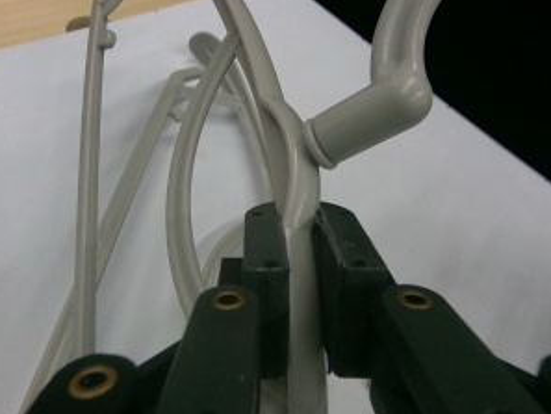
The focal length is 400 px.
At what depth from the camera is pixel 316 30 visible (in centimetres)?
44.1

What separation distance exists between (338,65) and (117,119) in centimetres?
24.0

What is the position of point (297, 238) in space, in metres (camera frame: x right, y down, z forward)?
(0.006, 0.008, 0.103)

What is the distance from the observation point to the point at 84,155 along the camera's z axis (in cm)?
21.0

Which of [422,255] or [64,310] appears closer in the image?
[64,310]

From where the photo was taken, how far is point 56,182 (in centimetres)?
23.0

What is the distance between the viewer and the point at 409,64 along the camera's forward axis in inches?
3.82

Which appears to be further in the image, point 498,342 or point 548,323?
point 548,323

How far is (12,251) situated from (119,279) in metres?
0.055

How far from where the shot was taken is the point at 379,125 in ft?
0.338

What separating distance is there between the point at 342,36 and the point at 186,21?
0.592ft

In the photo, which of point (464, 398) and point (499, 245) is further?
point (499, 245)

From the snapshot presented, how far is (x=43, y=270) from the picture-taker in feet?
0.659

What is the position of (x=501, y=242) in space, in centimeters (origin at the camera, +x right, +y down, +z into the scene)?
(19.4, 3.0, 34.9)

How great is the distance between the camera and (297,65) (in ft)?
1.279

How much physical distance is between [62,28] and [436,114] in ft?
1.210

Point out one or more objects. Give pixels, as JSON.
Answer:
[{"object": "grey hanger", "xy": [292, 160]}]

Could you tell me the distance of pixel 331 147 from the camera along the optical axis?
0.375ft
